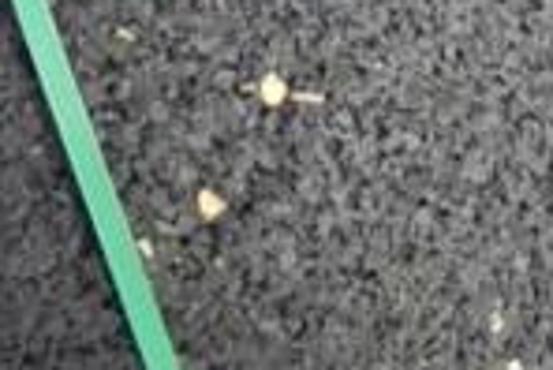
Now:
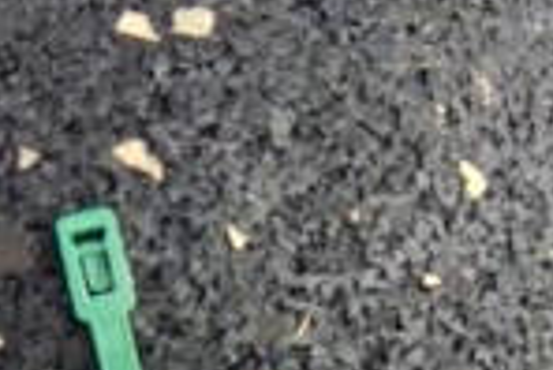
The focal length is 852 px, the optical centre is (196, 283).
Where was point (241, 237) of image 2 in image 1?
out of view
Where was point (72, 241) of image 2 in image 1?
out of view
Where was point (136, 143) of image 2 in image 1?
out of view
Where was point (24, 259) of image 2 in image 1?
out of view
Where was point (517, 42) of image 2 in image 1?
out of view
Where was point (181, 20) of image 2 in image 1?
out of view
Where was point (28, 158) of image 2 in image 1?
out of view
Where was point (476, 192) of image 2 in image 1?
out of view
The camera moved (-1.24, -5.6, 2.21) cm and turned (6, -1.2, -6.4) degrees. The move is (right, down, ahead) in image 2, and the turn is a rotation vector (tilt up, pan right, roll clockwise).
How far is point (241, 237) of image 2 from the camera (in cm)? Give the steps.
Match in image 1: out of view, so can't triangulate
Depth by eye ~ 12.1 cm
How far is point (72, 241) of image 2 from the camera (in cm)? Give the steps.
Match in image 1: out of view, so can't triangulate
Depth by eye ~ 11.8 cm
